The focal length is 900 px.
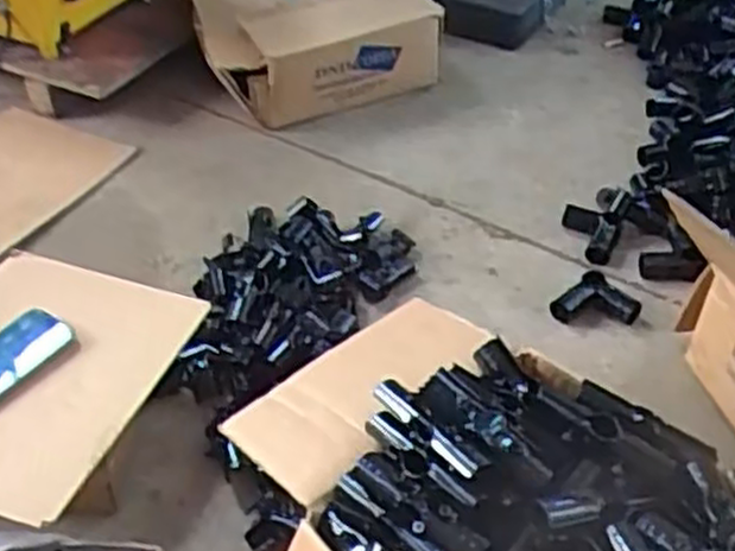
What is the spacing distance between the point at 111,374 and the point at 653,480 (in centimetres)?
53.9

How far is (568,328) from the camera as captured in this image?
43.61 inches

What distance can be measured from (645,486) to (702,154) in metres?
0.683

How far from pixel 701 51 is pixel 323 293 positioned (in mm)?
842

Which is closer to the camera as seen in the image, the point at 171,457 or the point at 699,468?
the point at 699,468

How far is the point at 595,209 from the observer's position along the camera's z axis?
1253 millimetres

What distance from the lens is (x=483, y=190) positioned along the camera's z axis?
1.363 meters

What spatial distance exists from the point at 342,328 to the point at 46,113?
2.535ft

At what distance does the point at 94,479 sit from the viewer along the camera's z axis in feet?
2.910

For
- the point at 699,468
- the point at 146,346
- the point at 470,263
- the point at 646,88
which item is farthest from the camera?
the point at 646,88

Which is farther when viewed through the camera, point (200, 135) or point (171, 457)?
point (200, 135)

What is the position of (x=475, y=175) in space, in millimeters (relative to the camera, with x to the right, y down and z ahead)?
(169, -157, 1405)

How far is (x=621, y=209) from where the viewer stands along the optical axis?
1236mm

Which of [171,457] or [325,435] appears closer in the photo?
[325,435]

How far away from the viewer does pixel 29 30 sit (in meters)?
1.495

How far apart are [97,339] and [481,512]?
0.481 m

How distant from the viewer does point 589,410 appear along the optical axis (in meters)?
0.780

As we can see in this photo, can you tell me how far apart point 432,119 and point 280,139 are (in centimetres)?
25.2

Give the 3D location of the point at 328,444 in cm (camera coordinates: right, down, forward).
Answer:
(-3.5, 15.1, 80.3)

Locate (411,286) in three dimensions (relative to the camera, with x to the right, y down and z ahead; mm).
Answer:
(58, 15, 1178)

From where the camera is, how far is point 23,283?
3.427 feet

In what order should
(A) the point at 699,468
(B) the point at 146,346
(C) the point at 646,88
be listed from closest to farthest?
(A) the point at 699,468, (B) the point at 146,346, (C) the point at 646,88

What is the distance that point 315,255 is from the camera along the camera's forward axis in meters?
1.158
